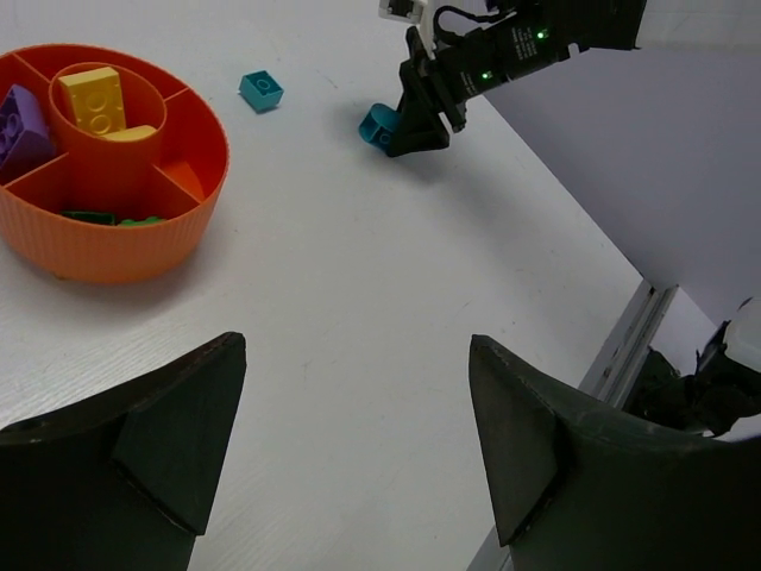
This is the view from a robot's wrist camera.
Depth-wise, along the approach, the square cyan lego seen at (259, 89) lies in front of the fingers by 390 millimeters.
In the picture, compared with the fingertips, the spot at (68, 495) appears lower.
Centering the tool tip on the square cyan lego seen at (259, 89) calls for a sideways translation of 115 millimeters left.
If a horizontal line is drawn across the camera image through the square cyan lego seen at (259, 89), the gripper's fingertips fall below it.
